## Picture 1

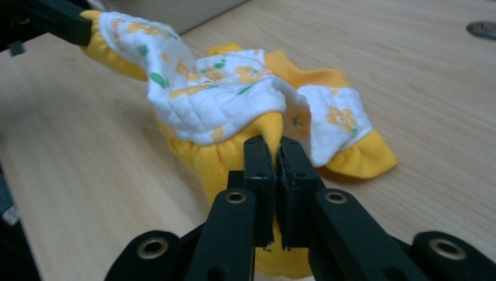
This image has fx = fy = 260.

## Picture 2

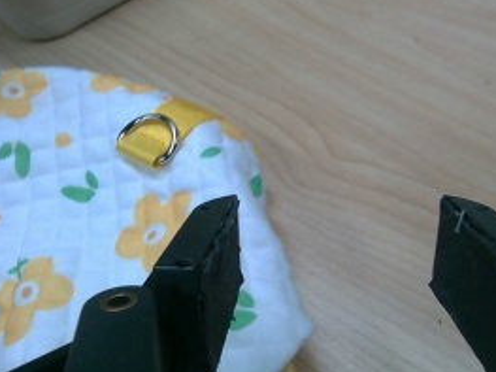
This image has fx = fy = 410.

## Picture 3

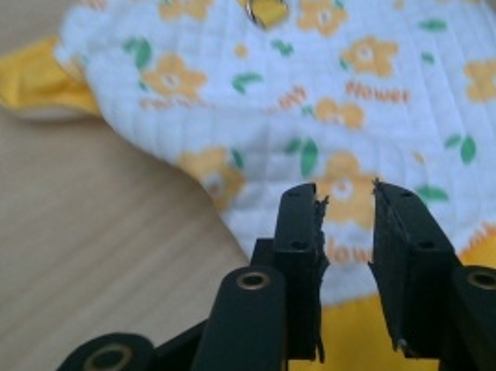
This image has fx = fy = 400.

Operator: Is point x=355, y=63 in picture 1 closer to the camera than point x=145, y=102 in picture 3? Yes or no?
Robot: No
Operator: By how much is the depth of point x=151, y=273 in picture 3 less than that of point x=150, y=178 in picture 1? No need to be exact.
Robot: 69 mm
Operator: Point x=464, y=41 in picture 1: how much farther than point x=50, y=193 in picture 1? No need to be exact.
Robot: 77 mm
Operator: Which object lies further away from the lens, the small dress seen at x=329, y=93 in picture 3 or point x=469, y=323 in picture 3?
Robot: The small dress seen at x=329, y=93 in picture 3
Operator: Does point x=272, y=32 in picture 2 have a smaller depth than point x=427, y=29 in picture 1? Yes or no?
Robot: Yes
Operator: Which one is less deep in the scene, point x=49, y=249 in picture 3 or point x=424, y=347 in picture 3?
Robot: Point x=424, y=347 in picture 3
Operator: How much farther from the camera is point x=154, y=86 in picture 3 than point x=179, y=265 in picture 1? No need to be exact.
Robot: 131 mm
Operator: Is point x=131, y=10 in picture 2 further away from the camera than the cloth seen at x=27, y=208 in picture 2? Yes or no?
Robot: Yes
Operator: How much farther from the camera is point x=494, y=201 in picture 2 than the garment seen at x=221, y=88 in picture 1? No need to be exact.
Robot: 31 mm
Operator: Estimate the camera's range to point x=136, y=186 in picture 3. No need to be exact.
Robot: 183 mm
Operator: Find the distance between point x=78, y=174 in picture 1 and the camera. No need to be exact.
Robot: 240 mm
